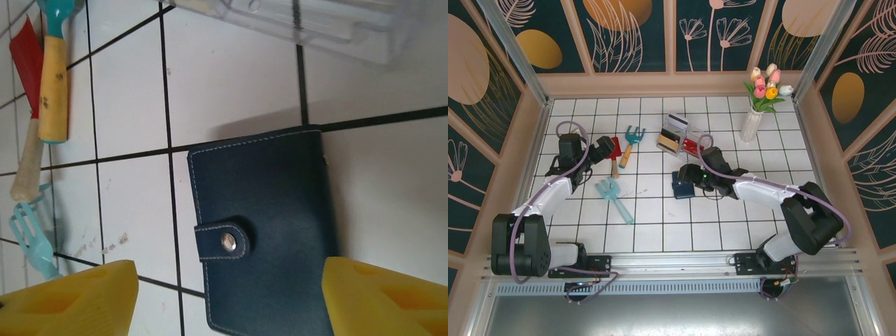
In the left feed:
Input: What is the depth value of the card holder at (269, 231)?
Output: 13.3 cm
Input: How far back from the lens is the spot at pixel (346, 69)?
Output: 12.7 cm
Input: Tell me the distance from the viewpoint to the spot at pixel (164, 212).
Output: 20.5 cm
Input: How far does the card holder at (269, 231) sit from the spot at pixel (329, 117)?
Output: 6.2 cm
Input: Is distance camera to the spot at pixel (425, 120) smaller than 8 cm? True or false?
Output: false
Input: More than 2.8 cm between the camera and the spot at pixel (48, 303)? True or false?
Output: true
